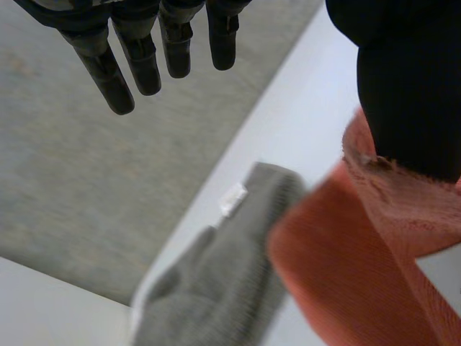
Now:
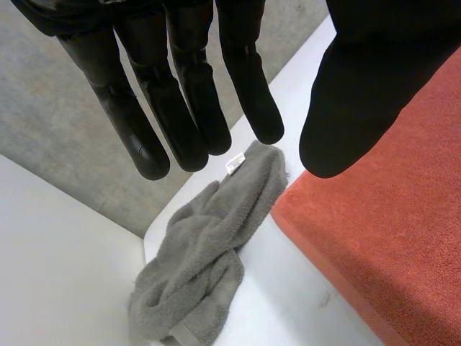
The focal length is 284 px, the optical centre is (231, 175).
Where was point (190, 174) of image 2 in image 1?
[181, 214]
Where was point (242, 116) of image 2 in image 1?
[238, 134]
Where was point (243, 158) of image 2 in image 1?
[242, 190]
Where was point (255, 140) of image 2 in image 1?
[255, 162]
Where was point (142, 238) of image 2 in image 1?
[129, 307]
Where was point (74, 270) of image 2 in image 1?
out of view
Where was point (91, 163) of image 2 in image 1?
[51, 220]
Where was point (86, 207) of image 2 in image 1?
[49, 279]
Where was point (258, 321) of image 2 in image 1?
out of view
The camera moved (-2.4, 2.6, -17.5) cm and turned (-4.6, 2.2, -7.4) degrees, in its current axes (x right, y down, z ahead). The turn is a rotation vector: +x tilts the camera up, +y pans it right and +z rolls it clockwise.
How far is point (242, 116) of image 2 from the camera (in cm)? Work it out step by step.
In image 1: (238, 134)
Lens distortion: small
With the camera's turn undone = (238, 134) rotated by (4.6, -2.2, 7.4) degrees = (234, 111)
Disparity in x = 234 - 242 = -8 px, too small to triangulate
Estimated depth ≈ 79.6 cm
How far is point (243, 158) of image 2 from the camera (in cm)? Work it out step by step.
In image 1: (242, 190)
Lens distortion: small
With the camera's turn undone = (242, 190) rotated by (4.6, -2.2, 7.4) degrees = (231, 168)
Disparity in x = 231 - 243 = -12 px
Pixels from centre = 231 - 231 = 0 px
Depth = (focal length * move right - pixels from centre * move ahead) / disparity = (284 * (-2.4) - 0 * (-17.5)) / (-12) = (-681.6 - 0) / (-12) = -681.6 / (-12) = 56.8 cm
